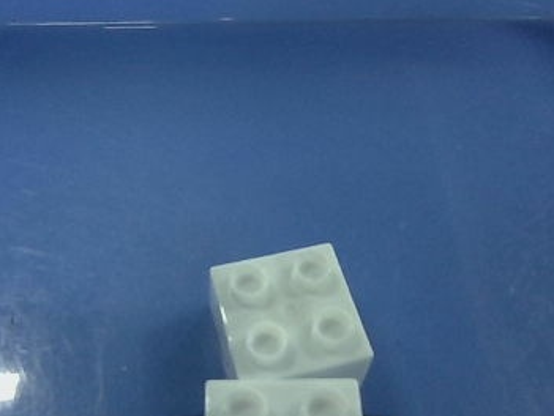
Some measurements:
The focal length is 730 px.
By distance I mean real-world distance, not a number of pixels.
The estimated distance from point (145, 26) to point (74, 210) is 81 millimetres.
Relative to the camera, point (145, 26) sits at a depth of 259 millimetres.
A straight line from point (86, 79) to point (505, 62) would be 145 millimetres long.
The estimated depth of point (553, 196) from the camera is 227 millimetres.
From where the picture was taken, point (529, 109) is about 248 millimetres away.
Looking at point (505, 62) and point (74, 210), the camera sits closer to point (74, 210).
